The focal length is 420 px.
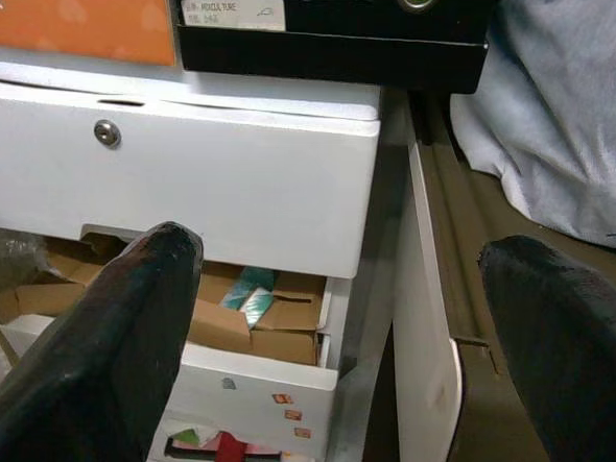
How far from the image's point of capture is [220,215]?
0.352 m

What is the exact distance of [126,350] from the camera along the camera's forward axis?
0.200ft

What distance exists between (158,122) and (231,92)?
58 mm

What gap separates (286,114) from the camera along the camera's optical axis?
297 millimetres

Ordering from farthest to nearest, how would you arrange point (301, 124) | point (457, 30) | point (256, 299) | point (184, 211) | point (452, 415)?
point (256, 299) → point (184, 211) → point (301, 124) → point (457, 30) → point (452, 415)

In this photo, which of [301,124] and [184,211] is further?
[184,211]

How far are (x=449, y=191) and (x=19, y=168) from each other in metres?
0.350

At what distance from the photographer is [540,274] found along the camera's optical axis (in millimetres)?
77

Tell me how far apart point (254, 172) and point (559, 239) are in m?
0.213

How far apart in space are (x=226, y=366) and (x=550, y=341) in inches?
17.39

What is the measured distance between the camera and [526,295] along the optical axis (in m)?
0.081

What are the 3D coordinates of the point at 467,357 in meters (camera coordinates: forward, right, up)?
(0.182, 0.069, -0.054)

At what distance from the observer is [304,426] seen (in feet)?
1.707

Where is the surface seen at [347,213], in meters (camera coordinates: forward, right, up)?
(0.332, 0.031, 0.014)

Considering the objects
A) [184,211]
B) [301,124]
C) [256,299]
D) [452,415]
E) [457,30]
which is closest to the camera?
[452,415]

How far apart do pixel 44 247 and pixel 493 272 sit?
0.503 meters

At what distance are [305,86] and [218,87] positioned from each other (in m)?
0.064

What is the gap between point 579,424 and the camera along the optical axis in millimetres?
67

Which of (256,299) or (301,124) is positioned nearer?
(301,124)

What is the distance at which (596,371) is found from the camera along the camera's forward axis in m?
0.062

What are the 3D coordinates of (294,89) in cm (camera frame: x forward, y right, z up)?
(29.7, -0.9, 10.0)

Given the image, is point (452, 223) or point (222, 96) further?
point (222, 96)

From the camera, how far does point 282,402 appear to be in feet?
1.606
